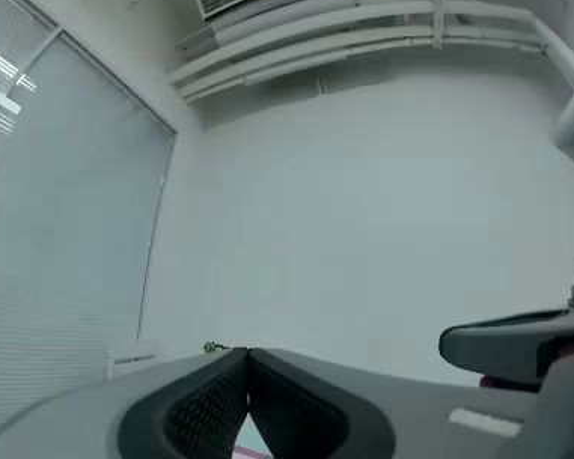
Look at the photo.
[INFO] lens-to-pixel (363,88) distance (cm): 159
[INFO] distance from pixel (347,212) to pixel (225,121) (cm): 135
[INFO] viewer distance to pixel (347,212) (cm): 131
